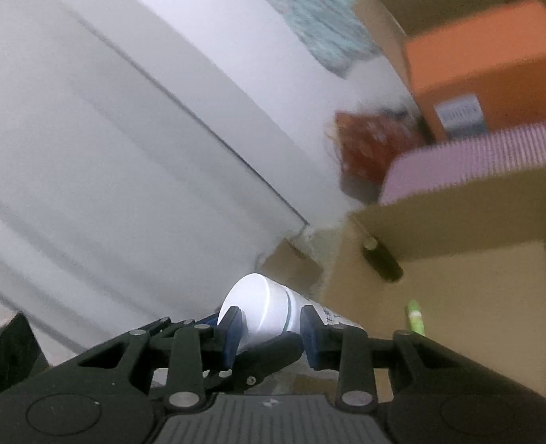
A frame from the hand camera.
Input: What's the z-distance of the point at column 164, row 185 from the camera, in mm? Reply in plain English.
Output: The camera sees the point at column 164, row 185 at a depth of 1069 millimeters.
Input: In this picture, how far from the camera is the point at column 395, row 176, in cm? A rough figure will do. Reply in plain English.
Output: In camera coordinates, the point at column 395, row 176 has a depth of 49 centimeters.
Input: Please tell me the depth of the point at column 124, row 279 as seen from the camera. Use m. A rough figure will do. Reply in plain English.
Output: From where the picture was taken, the point at column 124, row 279 is about 0.96 meters away.
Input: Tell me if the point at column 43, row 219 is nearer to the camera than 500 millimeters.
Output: No
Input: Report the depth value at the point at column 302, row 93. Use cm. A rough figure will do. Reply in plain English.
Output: The camera is separated from the point at column 302, row 93 by 110 centimeters.
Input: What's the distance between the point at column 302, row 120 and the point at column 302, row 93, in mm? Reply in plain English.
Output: From the point at column 302, row 120 to the point at column 302, row 93 it is 131 millimeters.
